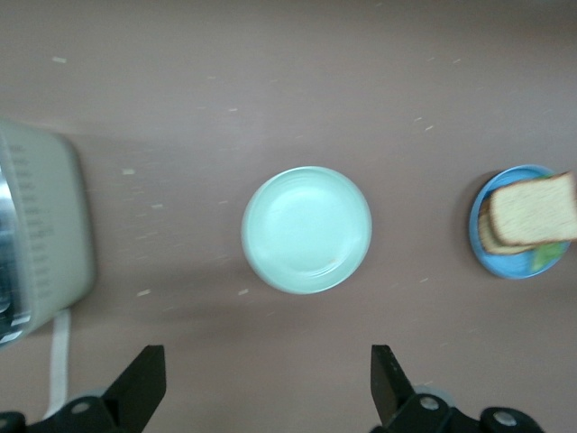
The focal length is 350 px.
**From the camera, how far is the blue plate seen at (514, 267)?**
around 62.3 cm

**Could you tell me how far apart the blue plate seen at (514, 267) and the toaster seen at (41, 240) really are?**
around 72.0 cm

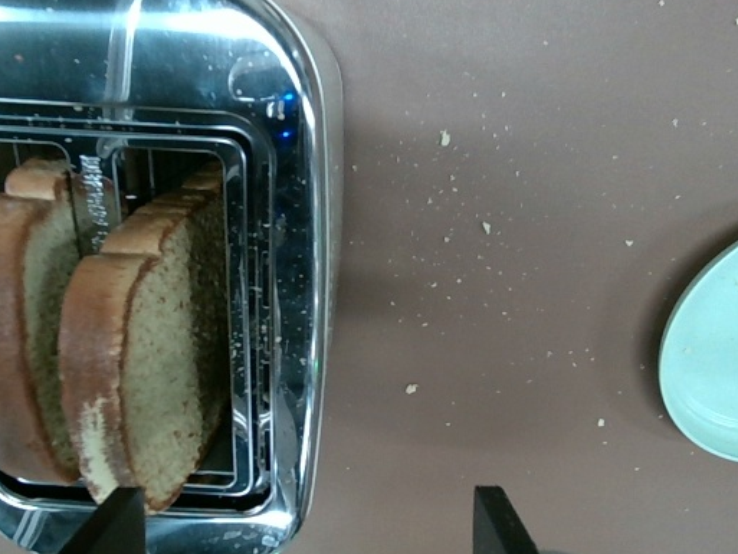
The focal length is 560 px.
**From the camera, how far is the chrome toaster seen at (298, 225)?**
around 18.8 cm

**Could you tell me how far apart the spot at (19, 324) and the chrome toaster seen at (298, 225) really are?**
around 9.0 cm

